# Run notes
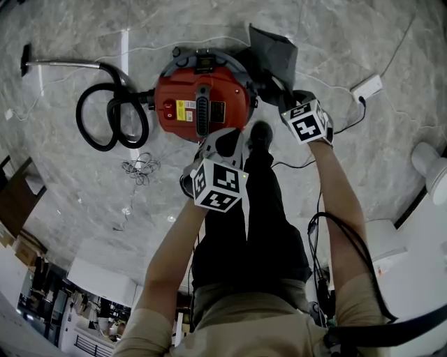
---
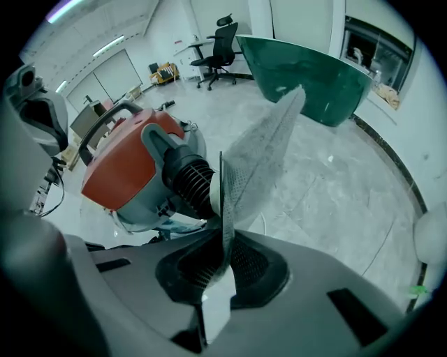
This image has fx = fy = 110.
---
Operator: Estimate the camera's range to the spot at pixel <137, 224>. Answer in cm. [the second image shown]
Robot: 16.1 cm
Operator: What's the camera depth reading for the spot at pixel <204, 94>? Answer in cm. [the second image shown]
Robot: 123.0 cm
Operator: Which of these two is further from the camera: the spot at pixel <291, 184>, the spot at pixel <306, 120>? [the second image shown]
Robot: the spot at pixel <306, 120>
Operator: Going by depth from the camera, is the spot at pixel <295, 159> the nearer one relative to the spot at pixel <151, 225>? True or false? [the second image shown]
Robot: false
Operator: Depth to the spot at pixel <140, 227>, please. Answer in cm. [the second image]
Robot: 16.2 cm
